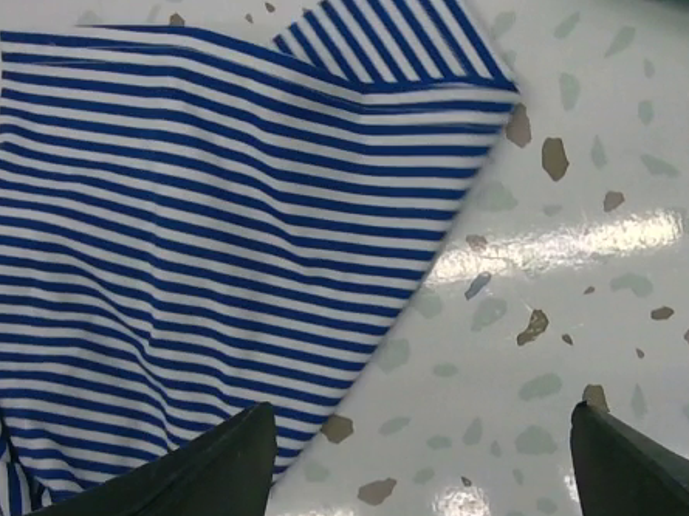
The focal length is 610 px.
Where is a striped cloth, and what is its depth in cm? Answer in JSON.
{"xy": [214, 214], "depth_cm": 29.6}
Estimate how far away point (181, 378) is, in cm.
30.5
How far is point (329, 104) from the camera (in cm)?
29.0
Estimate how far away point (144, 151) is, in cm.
29.9
